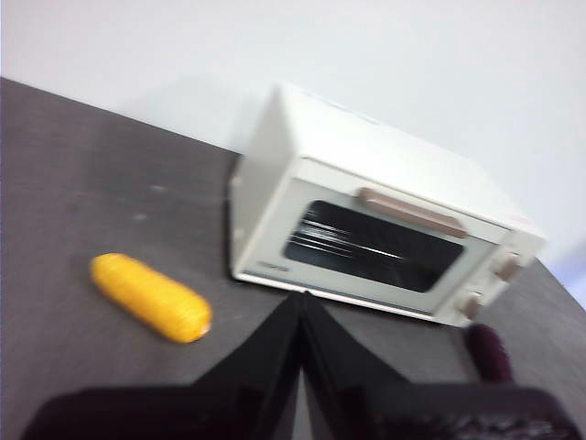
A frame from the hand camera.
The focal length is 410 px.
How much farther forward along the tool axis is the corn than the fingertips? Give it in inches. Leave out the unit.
9.4

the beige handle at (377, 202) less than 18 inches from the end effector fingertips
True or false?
true

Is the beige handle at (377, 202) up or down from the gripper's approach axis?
down

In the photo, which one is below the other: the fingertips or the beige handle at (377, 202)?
the fingertips

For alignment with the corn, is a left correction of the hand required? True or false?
true

